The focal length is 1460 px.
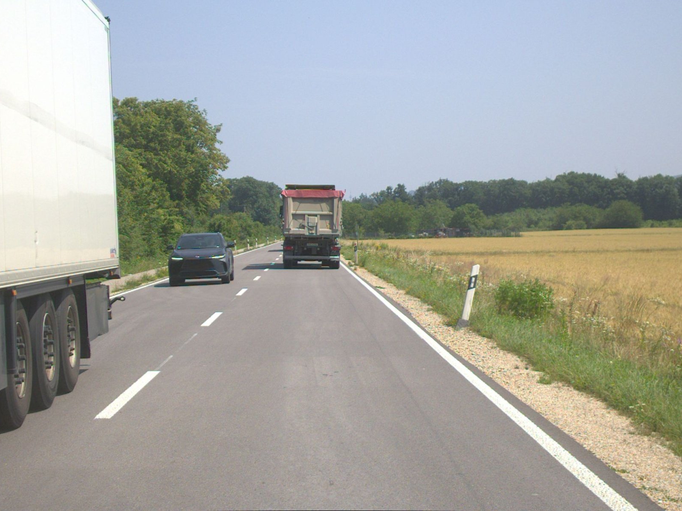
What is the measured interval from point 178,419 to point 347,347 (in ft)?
25.3

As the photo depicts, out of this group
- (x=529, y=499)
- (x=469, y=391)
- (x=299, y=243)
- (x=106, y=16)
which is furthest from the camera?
(x=299, y=243)

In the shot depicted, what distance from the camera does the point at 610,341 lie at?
19647mm

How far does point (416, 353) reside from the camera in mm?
18582

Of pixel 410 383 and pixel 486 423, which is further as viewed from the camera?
pixel 410 383

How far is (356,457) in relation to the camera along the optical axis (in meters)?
10.0

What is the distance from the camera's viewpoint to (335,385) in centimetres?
1464

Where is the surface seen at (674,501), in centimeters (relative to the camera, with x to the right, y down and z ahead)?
(195, 143, 858)

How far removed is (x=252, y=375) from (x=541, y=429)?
4846 mm

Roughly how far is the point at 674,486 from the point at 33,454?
4.36 metres

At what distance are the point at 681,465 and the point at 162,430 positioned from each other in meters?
3.89

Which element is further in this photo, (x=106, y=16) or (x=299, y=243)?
(x=299, y=243)

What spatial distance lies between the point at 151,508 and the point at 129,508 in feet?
0.41

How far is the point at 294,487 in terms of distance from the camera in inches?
346

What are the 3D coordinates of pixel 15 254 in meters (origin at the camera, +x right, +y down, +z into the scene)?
(-2.31, -0.01, 10.34)

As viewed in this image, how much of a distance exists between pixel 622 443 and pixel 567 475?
6.29 feet

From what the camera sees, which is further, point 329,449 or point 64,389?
point 64,389

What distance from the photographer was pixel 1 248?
9982mm

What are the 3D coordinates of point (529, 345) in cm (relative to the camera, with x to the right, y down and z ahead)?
(254, 120, 1970)

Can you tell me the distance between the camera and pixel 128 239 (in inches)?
656

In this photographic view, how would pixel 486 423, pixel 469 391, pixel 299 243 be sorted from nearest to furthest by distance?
pixel 486 423 → pixel 469 391 → pixel 299 243

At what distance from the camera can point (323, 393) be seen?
1390 centimetres

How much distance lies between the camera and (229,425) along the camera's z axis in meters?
11.5
